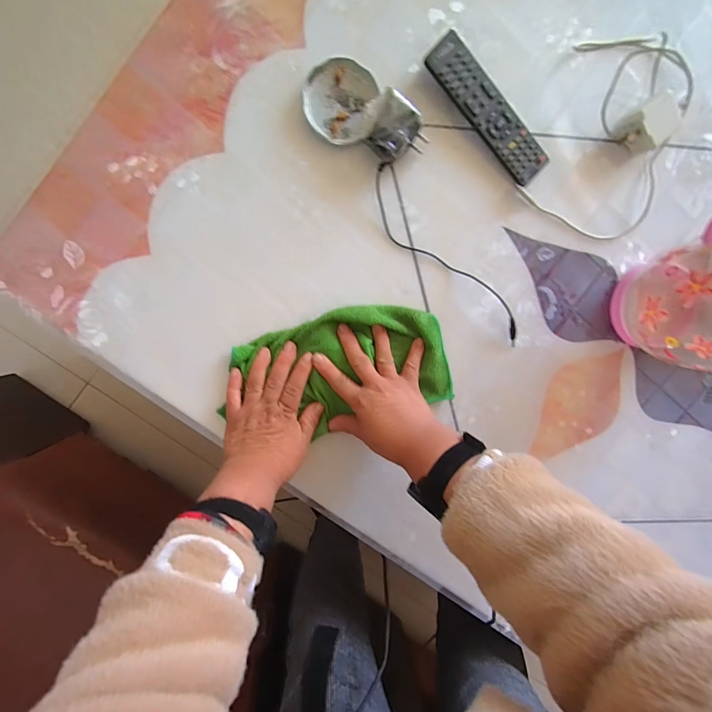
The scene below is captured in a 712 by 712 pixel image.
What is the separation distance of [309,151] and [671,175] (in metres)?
0.433

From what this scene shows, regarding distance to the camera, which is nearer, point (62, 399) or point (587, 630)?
point (587, 630)

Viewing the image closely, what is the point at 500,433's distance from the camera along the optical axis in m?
0.454

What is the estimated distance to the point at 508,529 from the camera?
24.5 cm

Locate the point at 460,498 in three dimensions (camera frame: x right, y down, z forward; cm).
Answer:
(8.0, 10.8, 27.1)

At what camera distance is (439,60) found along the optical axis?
369 millimetres

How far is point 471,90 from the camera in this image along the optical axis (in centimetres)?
37.8

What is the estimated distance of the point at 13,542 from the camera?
0.587m

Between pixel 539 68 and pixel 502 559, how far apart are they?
50.5 cm

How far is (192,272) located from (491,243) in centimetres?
34.6

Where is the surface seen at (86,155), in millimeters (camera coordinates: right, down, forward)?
(-280, -208, 370)

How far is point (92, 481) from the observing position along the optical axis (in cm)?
68.8

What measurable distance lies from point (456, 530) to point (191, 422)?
0.310 metres

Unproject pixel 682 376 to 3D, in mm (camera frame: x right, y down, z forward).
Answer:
(432, 28, 471)

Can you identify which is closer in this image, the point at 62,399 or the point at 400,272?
the point at 400,272

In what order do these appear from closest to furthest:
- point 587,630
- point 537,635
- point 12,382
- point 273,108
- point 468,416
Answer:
point 587,630 → point 537,635 → point 273,108 → point 468,416 → point 12,382

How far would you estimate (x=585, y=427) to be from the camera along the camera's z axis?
468 millimetres

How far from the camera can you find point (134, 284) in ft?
1.287

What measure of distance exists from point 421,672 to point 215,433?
88.3 centimetres

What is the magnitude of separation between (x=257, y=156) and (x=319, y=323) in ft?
0.627

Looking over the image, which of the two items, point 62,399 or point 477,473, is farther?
point 62,399

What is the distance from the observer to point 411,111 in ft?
1.201

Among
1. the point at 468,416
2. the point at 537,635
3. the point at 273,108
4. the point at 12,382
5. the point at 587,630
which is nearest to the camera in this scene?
the point at 587,630
